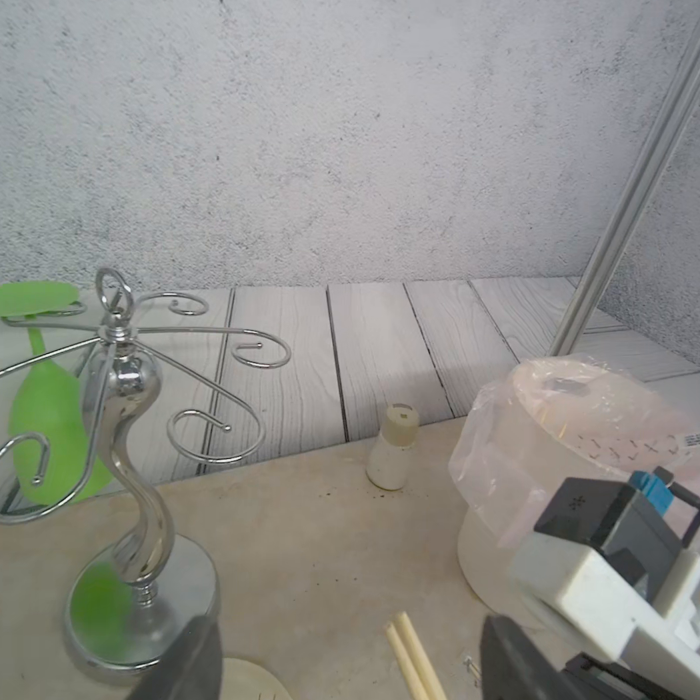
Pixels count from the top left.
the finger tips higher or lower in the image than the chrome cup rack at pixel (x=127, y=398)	lower
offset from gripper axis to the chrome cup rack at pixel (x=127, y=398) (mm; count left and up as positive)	145, -63
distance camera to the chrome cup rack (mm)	308
